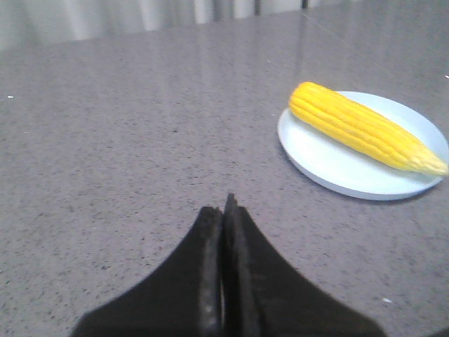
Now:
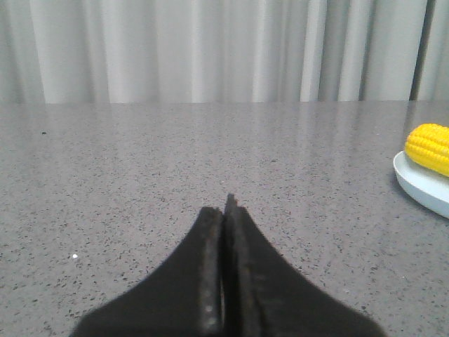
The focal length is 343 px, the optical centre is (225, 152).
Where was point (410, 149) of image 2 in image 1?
[292, 108]
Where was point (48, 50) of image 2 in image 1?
out of view
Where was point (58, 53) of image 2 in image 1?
out of view
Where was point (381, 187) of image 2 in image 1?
[269, 152]
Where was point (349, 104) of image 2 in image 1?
[245, 23]
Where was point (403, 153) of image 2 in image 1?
[287, 111]
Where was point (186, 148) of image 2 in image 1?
[82, 127]
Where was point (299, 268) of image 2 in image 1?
hidden
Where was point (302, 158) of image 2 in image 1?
[201, 122]
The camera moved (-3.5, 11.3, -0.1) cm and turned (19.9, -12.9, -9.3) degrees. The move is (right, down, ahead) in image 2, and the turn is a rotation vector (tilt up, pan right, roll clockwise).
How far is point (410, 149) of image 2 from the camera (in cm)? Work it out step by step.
In image 1: (292, 108)
Lens distortion: small
With the camera's turn undone = (292, 108) rotated by (-19.9, 12.9, 9.3) degrees = (377, 249)
Shift in y = 249 - 149 = 100 px
Pixels from centre = 249 - 152 = 97 px
Depth = (focal length * move down - pixels from centre * move ahead) / shift = (343 * 11.3 - 97 * (-0.1)) / 100 = (3875.9 - (-9.7)) / 100 = 3885.6 / 100 = 38.9 cm
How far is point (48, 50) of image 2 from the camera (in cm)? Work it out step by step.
In image 1: out of view, so can't triangulate
Estimated depth: about 68.3 cm
